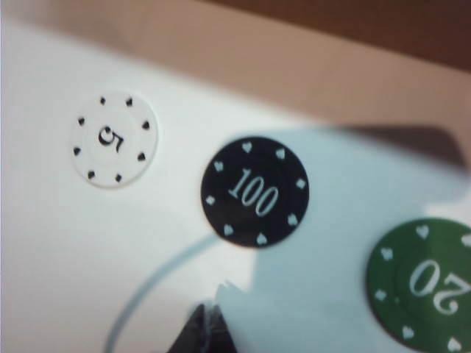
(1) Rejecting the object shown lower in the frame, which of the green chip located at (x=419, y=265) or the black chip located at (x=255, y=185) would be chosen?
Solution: The black chip
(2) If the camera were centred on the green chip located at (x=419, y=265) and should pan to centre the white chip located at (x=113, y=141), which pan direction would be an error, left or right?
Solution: Right
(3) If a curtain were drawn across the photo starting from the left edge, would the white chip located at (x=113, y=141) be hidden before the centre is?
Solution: Yes
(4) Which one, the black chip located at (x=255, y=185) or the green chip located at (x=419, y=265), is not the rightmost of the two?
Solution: The black chip
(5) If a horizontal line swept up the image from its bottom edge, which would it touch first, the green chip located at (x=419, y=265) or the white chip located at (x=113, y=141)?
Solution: The green chip
